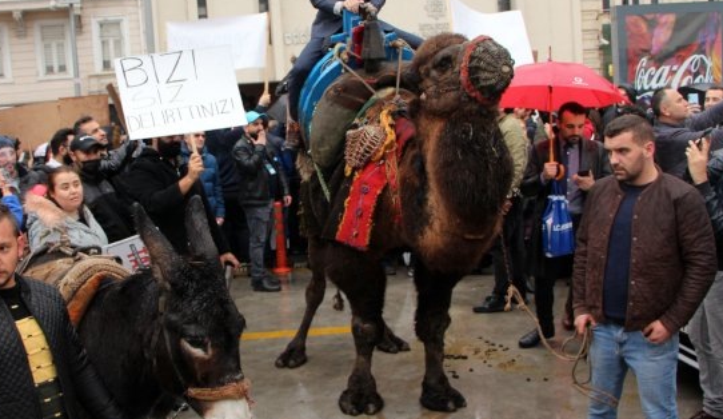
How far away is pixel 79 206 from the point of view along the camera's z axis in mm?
4751

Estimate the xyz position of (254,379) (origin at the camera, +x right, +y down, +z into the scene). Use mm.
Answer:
(-911, 1439, 6371)

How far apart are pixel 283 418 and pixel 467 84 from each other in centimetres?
279

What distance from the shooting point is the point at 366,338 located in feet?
18.2

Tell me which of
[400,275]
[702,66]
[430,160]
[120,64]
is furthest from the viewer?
[702,66]

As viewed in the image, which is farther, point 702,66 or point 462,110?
point 702,66

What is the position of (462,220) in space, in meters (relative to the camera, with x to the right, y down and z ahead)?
(0.62, 0.07, 4.72)

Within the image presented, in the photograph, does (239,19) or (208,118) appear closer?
(208,118)

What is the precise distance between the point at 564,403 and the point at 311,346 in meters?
2.49

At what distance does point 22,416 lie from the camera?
9.03ft

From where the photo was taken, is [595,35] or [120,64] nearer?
[120,64]

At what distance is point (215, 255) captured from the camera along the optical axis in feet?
9.96

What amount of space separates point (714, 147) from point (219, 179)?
5811 mm

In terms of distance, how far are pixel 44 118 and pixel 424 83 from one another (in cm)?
1403

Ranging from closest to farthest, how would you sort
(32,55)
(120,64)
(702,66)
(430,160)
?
1. (430,160)
2. (120,64)
3. (702,66)
4. (32,55)

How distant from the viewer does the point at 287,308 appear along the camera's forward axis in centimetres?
850

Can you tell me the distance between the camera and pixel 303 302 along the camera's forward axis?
8.73 meters

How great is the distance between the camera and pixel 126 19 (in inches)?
1144

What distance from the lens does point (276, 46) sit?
2901 cm

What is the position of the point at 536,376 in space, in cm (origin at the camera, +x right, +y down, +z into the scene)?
(139, 134, 621)

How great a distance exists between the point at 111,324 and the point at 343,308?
448 centimetres

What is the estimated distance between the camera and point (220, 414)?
9.30ft

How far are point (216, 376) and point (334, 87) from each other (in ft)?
10.9
